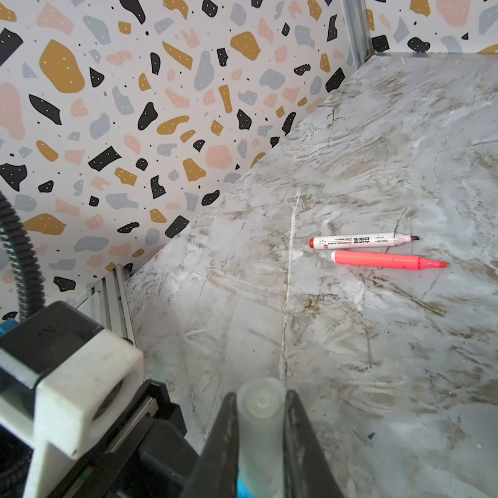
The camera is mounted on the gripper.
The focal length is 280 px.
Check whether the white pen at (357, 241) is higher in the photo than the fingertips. Yes
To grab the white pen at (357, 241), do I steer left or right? Right
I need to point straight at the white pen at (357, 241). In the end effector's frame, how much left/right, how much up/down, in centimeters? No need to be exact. Right by 12 cm, then down by 6 cm
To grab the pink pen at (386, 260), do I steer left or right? Right
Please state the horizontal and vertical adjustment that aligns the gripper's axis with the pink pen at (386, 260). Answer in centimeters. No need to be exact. Right by 15 cm, then down by 7 cm
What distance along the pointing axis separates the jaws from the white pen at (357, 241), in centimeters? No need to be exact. 25 cm
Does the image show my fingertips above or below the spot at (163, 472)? Above
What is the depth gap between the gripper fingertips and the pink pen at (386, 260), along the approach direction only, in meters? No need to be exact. 0.21 m
